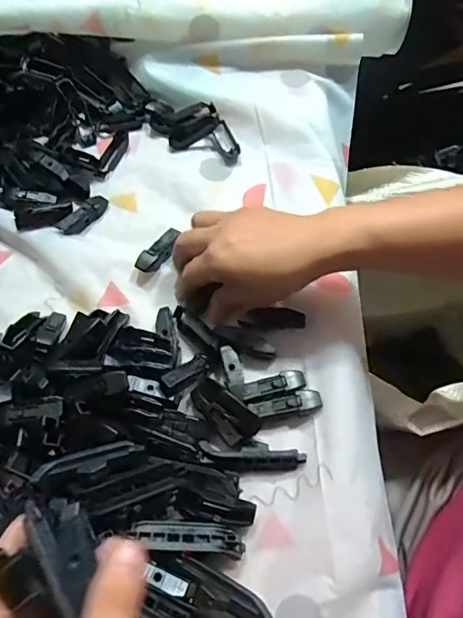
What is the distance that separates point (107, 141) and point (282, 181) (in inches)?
7.43

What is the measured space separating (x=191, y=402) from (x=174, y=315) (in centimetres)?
7.6

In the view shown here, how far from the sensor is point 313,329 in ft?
1.287

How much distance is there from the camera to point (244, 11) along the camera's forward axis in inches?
19.24

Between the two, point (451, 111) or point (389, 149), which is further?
point (389, 149)

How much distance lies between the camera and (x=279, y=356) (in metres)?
0.393

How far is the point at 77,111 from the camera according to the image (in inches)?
20.02

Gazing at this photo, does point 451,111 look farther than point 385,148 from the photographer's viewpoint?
No

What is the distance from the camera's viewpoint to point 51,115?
0.512m

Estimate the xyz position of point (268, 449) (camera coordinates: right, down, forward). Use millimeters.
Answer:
(26, 100, 349)

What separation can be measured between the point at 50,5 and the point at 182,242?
1.011 feet

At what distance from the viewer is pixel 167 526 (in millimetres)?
317

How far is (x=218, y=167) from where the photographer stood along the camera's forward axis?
0.474 metres

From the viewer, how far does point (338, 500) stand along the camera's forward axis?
328 mm

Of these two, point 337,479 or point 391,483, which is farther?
point 391,483

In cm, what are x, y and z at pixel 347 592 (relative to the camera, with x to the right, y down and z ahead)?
(7.2, 17.5, 30.5)

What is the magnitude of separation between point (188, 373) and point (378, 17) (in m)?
0.416

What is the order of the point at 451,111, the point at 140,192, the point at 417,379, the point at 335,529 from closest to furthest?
the point at 335,529, the point at 140,192, the point at 417,379, the point at 451,111

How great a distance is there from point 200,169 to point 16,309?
8.49 inches

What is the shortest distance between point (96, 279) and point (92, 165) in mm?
130

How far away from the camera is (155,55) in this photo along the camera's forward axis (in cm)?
50.6

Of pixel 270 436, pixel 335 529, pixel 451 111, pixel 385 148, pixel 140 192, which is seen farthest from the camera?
pixel 385 148

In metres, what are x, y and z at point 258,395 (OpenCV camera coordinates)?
(0.020, 0.064, 0.364)
